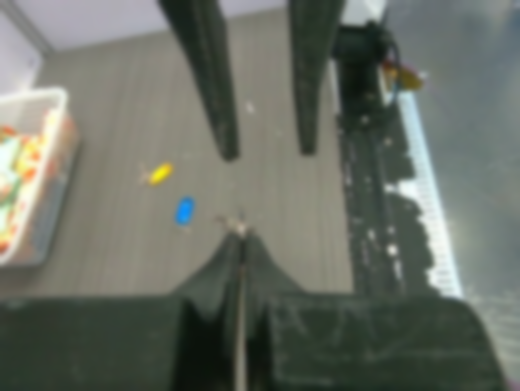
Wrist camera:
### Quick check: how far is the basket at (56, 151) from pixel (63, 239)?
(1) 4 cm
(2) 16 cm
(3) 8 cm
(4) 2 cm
2

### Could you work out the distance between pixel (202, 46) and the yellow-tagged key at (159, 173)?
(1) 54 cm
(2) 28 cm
1

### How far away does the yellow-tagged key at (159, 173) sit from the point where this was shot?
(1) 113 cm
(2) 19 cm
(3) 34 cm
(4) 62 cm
4

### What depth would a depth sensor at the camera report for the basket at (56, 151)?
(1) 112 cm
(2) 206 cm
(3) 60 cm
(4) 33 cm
3

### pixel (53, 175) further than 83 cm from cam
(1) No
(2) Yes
1

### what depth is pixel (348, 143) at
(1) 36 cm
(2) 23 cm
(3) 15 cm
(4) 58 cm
4

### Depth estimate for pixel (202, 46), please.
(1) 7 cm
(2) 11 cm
2

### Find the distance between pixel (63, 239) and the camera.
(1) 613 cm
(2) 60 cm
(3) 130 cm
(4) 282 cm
2

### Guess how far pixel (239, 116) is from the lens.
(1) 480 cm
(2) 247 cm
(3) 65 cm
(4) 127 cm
3

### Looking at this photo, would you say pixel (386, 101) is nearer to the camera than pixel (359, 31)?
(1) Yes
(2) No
2

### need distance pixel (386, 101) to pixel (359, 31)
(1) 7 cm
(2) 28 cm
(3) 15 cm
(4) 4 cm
3

